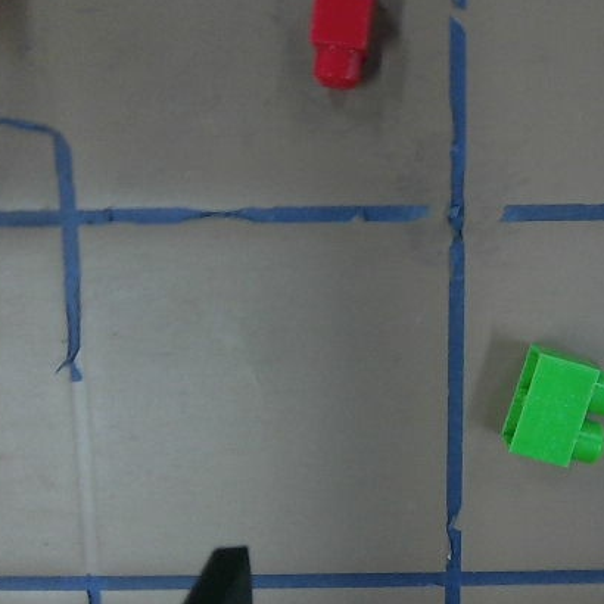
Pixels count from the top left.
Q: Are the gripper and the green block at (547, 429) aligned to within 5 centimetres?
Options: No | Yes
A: No
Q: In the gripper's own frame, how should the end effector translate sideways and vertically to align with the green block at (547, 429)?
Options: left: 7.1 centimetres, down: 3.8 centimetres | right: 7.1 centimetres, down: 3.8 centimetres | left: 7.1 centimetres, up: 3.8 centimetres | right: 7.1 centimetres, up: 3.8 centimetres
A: right: 7.1 centimetres, down: 3.8 centimetres
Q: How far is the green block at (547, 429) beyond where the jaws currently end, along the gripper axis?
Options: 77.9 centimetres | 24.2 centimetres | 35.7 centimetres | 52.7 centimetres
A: 24.2 centimetres
